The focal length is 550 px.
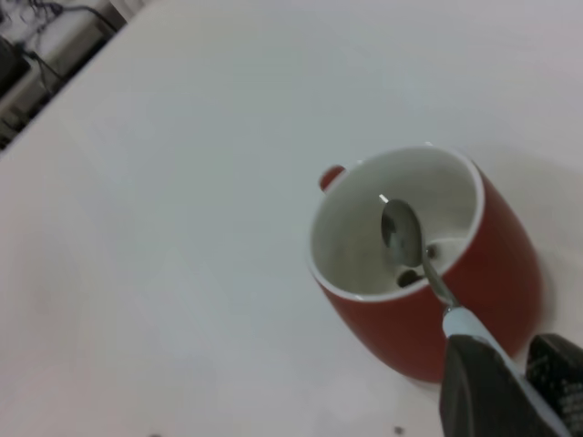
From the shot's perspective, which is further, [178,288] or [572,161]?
[178,288]

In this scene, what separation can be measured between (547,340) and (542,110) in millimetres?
243

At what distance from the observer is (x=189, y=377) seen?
360 millimetres

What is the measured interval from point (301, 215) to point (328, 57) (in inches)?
6.36

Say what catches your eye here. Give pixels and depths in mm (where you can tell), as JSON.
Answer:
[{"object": "spoon", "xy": [405, 241]}, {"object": "red cup", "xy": [401, 328], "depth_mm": 214}]

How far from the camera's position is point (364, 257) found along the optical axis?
0.269 meters

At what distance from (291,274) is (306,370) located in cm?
6.8

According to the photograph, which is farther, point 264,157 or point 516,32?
point 264,157

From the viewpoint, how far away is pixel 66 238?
1.785ft

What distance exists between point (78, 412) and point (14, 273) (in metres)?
0.225

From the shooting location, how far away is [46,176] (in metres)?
0.648

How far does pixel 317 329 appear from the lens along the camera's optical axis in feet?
1.069

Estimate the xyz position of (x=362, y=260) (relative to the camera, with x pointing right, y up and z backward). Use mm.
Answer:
(37, -18, -268)

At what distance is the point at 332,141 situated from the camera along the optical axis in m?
0.409

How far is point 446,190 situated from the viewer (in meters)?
0.246

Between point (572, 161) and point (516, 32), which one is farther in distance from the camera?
point (516, 32)

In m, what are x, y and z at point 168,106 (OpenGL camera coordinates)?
(-0.123, 0.122, -0.578)

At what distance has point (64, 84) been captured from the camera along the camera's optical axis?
47.22 inches
